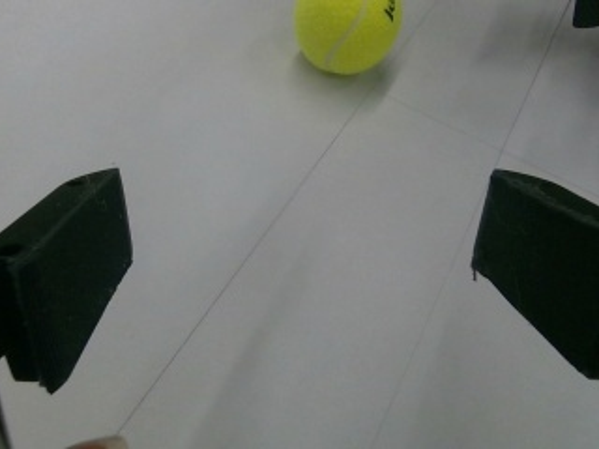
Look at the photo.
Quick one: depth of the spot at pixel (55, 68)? 25.5 centimetres.
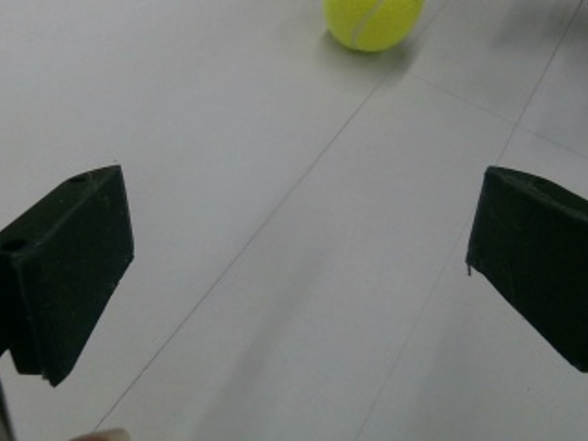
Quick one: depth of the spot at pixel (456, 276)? 21.0 centimetres.
